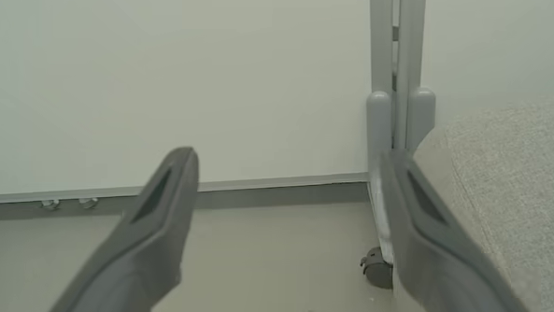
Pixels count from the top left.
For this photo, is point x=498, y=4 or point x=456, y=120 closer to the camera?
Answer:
point x=456, y=120
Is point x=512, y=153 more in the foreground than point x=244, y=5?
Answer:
yep
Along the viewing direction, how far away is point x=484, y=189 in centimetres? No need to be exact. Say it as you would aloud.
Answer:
thirty-six centimetres
